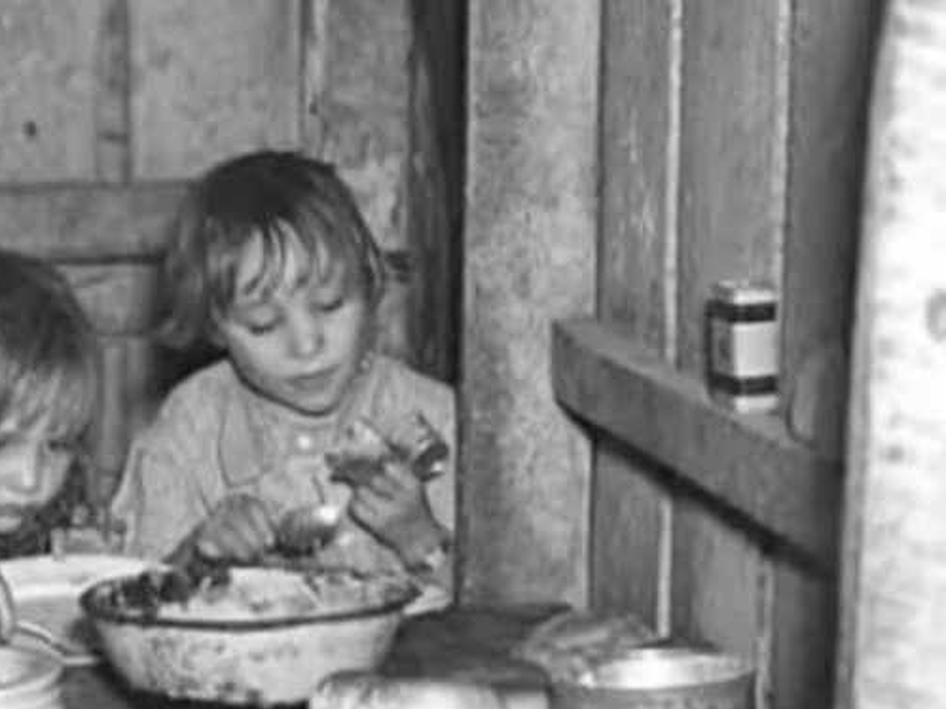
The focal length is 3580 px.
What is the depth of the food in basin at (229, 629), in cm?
310.2
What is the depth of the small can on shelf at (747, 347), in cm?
299.0
